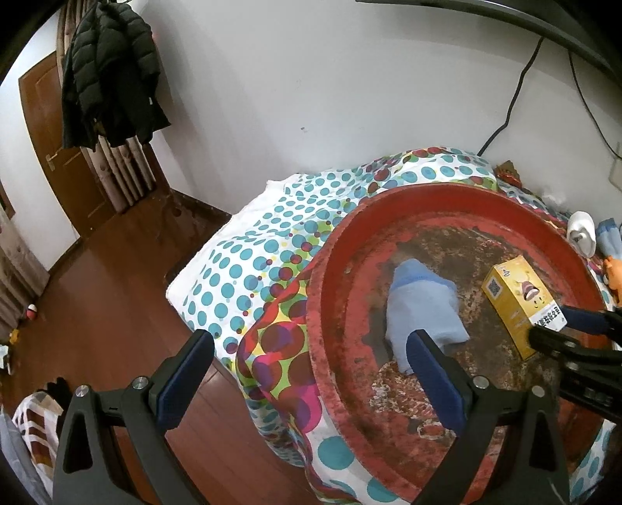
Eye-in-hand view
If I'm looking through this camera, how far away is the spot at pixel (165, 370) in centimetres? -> Approx. 6.9 centimetres.
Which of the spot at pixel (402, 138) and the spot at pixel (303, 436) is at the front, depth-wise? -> The spot at pixel (303, 436).
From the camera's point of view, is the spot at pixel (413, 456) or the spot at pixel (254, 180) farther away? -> The spot at pixel (254, 180).
